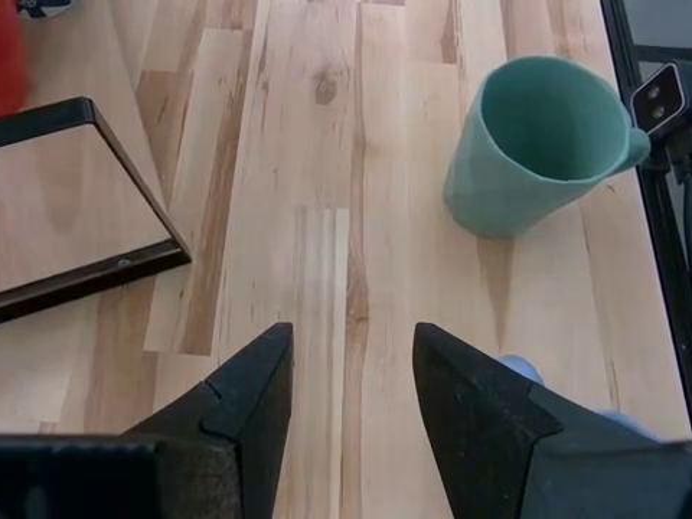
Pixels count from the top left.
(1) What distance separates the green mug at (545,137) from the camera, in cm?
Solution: approximately 33 cm
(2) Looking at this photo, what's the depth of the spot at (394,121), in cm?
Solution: approximately 38 cm
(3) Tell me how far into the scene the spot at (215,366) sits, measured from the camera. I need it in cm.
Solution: approximately 30 cm
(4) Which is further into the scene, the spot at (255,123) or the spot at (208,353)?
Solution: the spot at (255,123)
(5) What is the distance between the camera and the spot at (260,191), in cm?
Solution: approximately 35 cm
